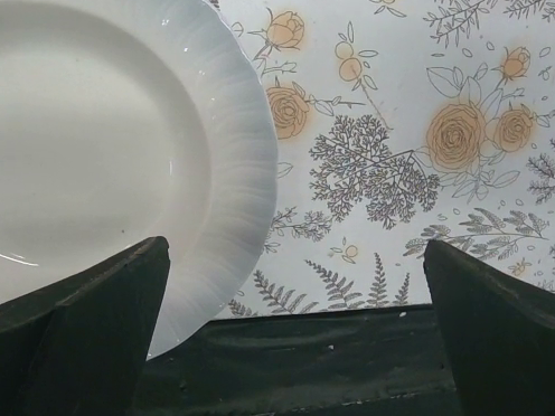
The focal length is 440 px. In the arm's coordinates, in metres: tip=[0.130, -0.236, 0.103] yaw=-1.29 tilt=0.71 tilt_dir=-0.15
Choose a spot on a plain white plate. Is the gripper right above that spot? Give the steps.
Plain white plate: pixel (75, 139)
Spot straight below the gripper: (259, 213)
Gap right in the picture ≈ -0.074 m
Gap up in the picture ≈ 0.032 m
Picture right, in the arm's axes = (cos(yaw), sin(yaw)) = (cos(-1.29), sin(-1.29)) = (0.277, -0.961)
Picture up, in the arm's axes = (-sin(yaw), cos(yaw)) = (0.961, 0.277)
Move = gap right × picture right + gap up × picture up = -0.074 × (0.277, -0.961) + 0.032 × (0.961, 0.277) = (0.010, 0.080) m
Goal = tip + move = (0.130, -0.236) + (0.010, 0.080) = (0.140, -0.156) m
Length of the move = √(0.010² + 0.080²) = 0.081 m
Lined up (within 0.02 m)? 0.081 ≥ 0.02, so no
